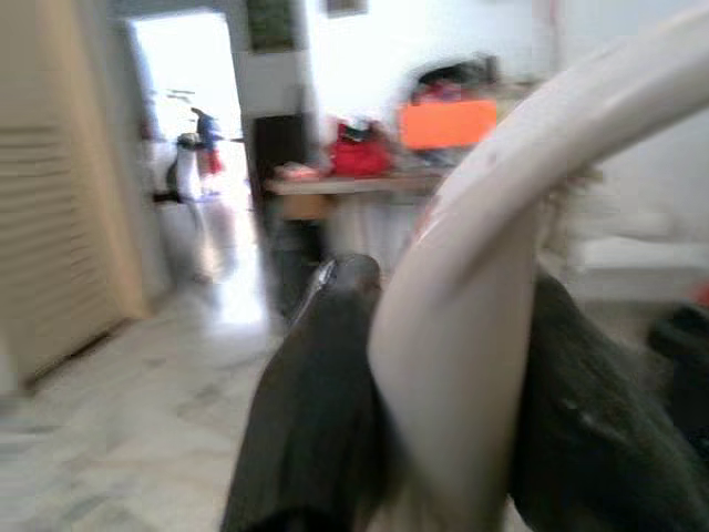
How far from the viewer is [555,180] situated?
0.061 meters

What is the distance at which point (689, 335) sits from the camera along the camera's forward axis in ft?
2.896

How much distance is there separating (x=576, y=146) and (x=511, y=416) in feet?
0.119

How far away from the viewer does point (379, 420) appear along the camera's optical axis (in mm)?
61

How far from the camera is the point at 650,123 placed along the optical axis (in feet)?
0.181

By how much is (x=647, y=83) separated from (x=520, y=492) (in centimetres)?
5.4

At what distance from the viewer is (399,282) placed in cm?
5.7

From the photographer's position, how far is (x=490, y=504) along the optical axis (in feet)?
0.207

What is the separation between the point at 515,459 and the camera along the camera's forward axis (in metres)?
0.060

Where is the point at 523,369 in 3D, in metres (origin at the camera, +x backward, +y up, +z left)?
(-0.059, -0.014, -0.022)

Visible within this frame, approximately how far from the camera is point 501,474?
0.061 m

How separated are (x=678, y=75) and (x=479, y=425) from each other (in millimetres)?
48

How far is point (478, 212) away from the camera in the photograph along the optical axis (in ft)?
0.200

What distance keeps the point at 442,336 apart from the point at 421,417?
0.012 metres

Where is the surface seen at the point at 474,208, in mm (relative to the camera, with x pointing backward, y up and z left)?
(-61, 7, -16)

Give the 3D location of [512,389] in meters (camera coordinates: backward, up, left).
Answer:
(-0.058, -0.016, -0.021)
